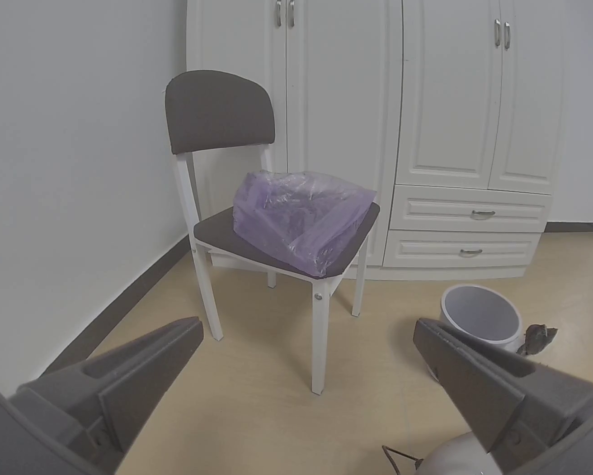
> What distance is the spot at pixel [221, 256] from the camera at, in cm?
111.4
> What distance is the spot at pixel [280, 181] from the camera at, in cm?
62.1
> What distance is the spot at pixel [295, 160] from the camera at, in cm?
82.0
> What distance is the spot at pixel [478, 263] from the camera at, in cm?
89.5
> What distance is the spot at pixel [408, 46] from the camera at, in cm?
56.6
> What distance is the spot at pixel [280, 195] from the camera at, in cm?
59.7
